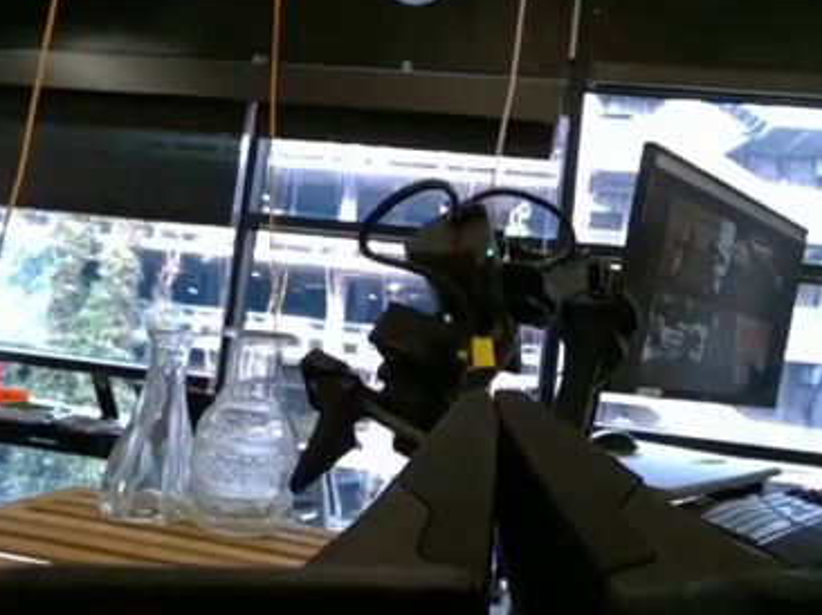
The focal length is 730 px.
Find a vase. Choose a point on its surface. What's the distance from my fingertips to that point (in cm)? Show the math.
Where the fingertips would meet: at (487, 420), depth ≈ 11.0 cm
Vase: at (245, 443), depth ≈ 48.1 cm
Ahead = object depth - fingertip depth = 48.1 - 11.0 = 37.1 cm
Right of the fingertips ≈ -12.5 cm
Down from the fingertips ≈ 8.0 cm
Distance = √(ahead² + right² + down²) = √(37.1² + (-12.5)² + 8.0²) = 40.0 cm
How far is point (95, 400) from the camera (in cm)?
257.9
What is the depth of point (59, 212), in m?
3.466
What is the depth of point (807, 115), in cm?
325.8
